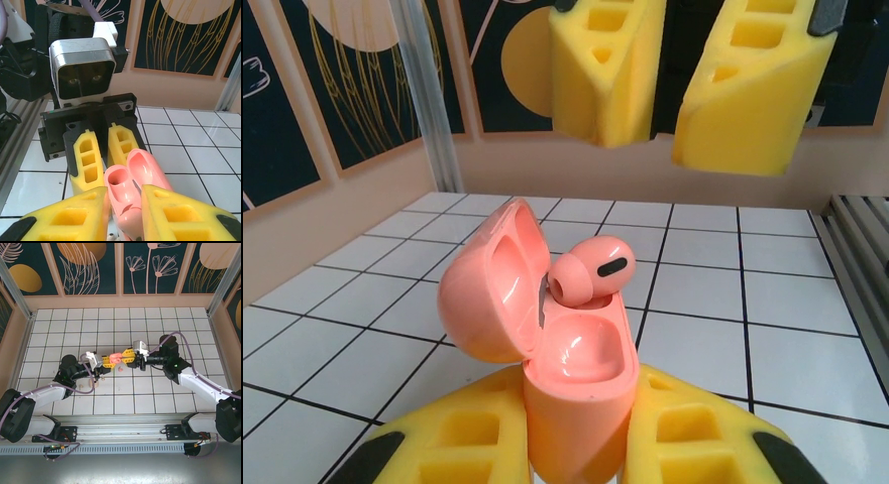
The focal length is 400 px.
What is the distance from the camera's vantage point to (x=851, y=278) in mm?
465

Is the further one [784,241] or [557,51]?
[784,241]

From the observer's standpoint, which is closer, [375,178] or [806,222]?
[806,222]

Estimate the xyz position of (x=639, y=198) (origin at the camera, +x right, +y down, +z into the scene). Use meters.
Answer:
(0.144, -0.087, 0.754)

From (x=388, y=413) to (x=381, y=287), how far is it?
221 millimetres

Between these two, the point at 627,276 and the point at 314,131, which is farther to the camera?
the point at 314,131

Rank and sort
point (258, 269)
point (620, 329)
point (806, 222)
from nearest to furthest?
point (620, 329) < point (258, 269) < point (806, 222)

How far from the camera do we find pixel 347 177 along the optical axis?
2.124 ft

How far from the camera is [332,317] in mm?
478

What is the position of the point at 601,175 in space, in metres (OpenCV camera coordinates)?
(0.070, -0.132, 0.759)

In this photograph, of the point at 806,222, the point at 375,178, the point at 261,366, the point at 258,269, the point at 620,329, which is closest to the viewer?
the point at 620,329

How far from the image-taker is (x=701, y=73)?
85mm

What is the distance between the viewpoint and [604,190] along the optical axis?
0.77m

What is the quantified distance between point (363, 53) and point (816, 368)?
76.7cm

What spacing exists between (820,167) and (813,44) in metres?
0.66

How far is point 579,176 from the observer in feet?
2.54

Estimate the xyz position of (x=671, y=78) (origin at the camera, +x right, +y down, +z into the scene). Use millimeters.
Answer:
(41, -63, 151)

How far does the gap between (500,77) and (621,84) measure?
0.71m

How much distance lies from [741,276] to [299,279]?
1.950 ft

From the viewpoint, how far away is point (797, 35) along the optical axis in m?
0.09

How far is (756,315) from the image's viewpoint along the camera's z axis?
41.1cm

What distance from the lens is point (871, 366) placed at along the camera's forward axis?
0.34 m

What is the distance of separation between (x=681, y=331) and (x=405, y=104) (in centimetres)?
66.0
